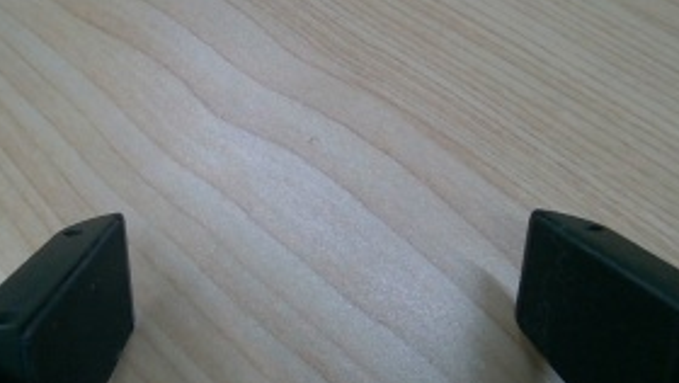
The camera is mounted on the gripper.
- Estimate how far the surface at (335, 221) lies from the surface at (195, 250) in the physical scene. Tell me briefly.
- The distance is about 0.030 m.
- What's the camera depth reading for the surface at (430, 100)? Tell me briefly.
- About 0.134 m from the camera.
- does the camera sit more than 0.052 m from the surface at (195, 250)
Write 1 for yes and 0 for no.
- 1
